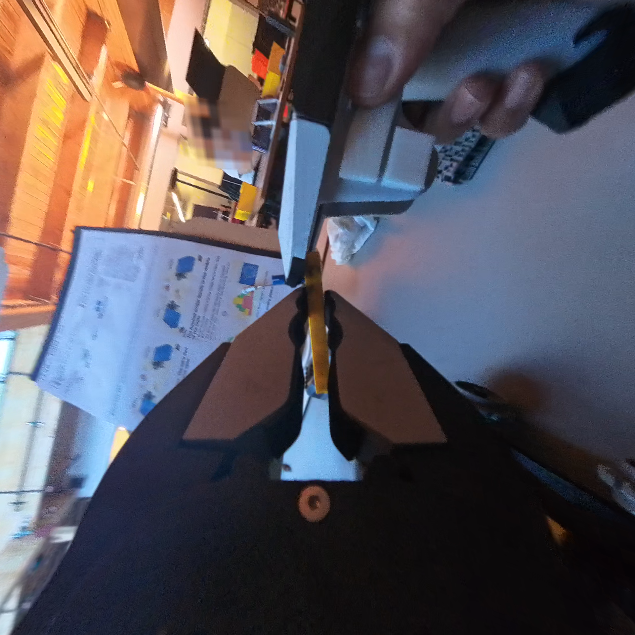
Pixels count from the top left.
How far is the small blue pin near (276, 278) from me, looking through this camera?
0.375 m
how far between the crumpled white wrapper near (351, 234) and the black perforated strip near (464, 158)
0.181 m
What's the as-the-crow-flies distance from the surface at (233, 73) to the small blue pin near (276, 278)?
1.935 m
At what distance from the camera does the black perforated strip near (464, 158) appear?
0.221 m
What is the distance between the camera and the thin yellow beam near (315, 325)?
0.133 m
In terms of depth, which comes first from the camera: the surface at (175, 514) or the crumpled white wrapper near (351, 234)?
The surface at (175, 514)
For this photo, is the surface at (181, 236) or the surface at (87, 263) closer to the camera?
The surface at (181, 236)
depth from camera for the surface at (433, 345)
0.235 m
